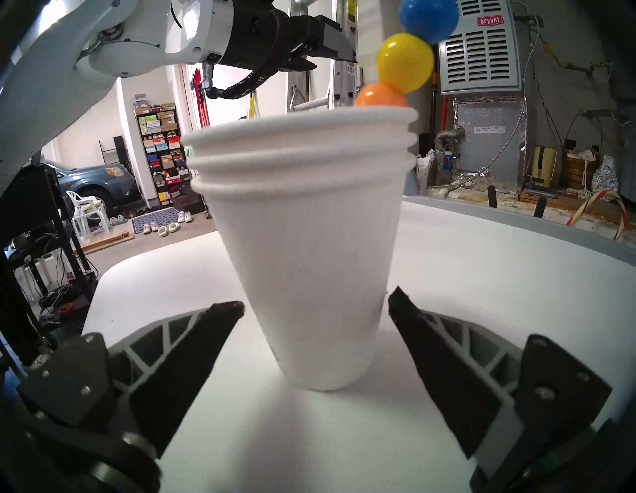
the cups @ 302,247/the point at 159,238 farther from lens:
the point at 159,238
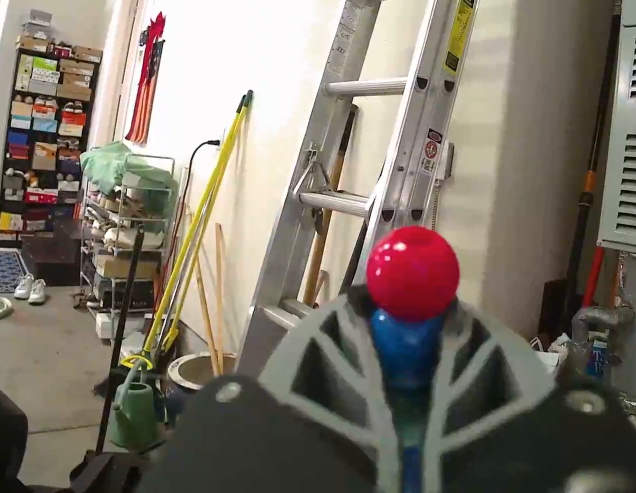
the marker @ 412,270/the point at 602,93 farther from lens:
the point at 602,93
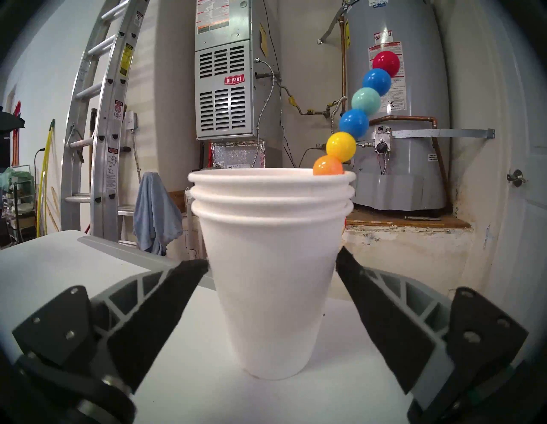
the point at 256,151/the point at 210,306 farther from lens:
the point at 256,151
